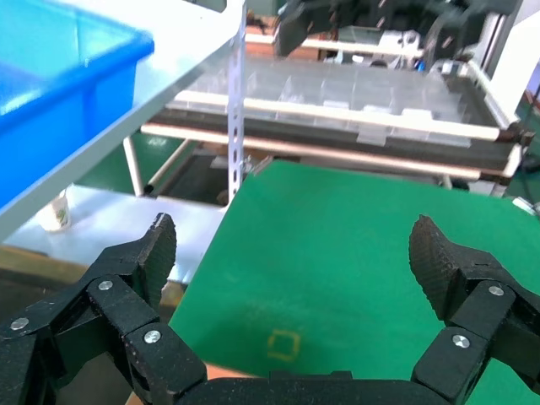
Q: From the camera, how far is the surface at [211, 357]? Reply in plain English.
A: Close to 444mm.
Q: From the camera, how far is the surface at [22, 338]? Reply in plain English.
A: Close to 87mm.
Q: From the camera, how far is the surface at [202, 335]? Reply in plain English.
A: Close to 469mm.
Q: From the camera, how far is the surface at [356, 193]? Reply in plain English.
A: Close to 726mm.
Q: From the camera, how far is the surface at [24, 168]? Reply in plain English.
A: Close to 218mm.
